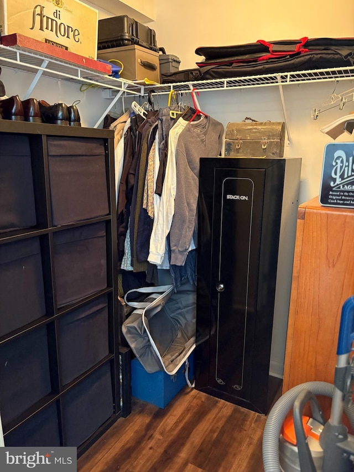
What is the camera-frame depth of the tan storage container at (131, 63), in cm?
200.2
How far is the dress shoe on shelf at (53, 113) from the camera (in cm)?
141.2
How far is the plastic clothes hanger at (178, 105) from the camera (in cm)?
211.3
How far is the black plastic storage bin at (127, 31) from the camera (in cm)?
199.4
